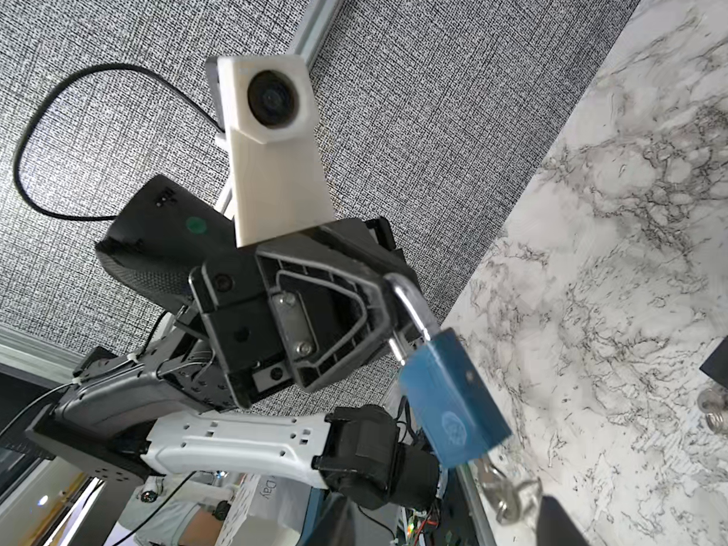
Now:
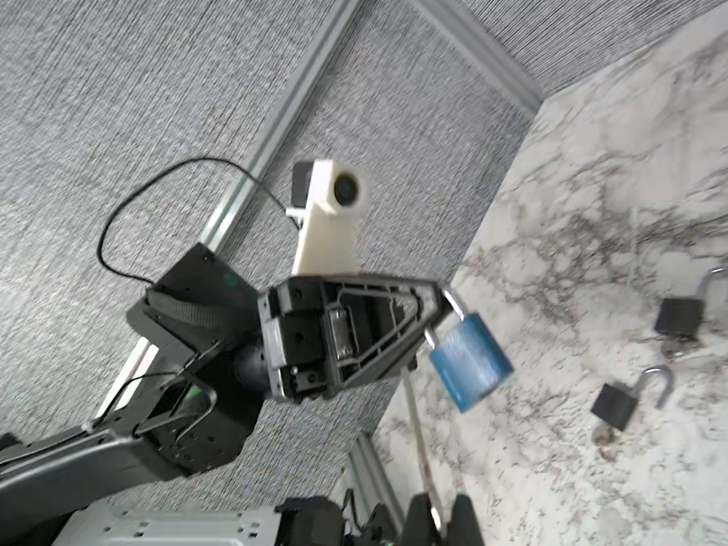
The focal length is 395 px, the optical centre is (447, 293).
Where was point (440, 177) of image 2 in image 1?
[524, 55]
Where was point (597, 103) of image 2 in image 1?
out of view
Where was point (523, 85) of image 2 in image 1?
out of view
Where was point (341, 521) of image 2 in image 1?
[393, 429]
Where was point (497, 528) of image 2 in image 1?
[558, 471]
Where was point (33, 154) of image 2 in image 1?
[81, 18]
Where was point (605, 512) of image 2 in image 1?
[704, 492]
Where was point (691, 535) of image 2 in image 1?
out of view
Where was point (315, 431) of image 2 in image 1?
hidden
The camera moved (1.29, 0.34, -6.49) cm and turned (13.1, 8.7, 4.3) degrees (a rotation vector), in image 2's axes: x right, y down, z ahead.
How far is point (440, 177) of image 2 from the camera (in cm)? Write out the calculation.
In image 1: (524, 55)
Lens distortion: small, but non-square pixels can throw off triangulation
Estimated depth ~ 80.4 cm
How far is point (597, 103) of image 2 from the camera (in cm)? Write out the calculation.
In image 1: out of view, so can't triangulate
Estimated depth ~ 60.6 cm
